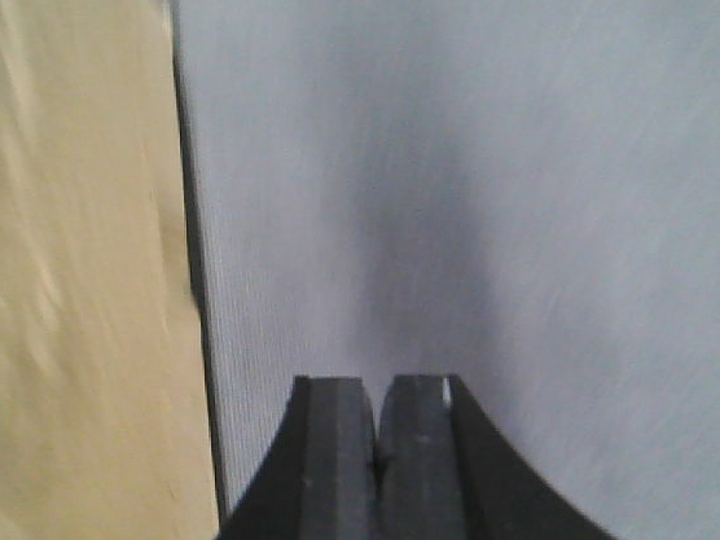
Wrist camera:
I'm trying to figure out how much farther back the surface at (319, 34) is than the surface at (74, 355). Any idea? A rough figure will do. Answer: 0.13 meters
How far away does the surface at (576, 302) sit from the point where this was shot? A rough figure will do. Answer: 0.31 meters
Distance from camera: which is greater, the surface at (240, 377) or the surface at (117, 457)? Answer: The surface at (240, 377)
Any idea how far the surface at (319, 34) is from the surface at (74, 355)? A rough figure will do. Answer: 0.22 meters
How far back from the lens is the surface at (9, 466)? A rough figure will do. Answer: 0.20 meters
